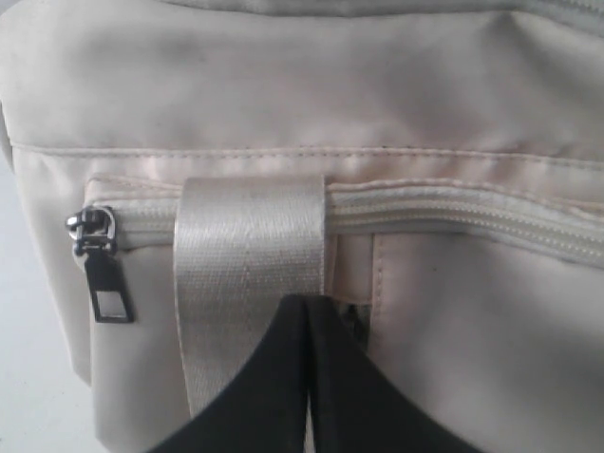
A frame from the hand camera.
The camera is separated from the spot at pixel (354, 36) by 12 centimeters.
Looking through the camera, the spot at pixel (135, 177) is about 14 centimeters away.
The estimated depth of the spot at pixel (290, 132) from the camera is 13 centimeters.
The spot at pixel (590, 254) lies at roughly 11 centimeters from the camera.
The spot at pixel (359, 114) lies at roughly 13 centimeters from the camera.
In the real scene, the spot at pixel (135, 177) and the spot at pixel (196, 244) are separated by 4 centimeters, point to point.
